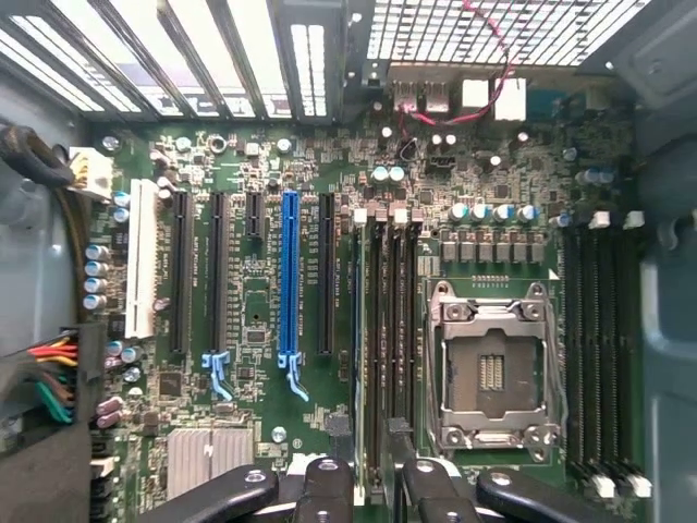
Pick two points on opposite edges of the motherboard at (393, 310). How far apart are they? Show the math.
Real size ≈ 31.7 cm
Endpoints: (90, 312), (635, 309)
Size in pixels = sqrt((635 - 90)^2 + (312 - 309)^2) = 545 px
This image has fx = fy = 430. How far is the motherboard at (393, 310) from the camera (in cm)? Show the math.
Distance = focal length * real size / size in pixels = 430 * 31.7 / 545 = 25.0 cm
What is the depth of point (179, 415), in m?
0.241
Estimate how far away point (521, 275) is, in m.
0.252
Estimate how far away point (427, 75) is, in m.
0.231
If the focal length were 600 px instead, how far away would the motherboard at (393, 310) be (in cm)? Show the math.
Distance = focal length * real size / size in pixels = 600 * 31.7 / 545 = 34.9 cm
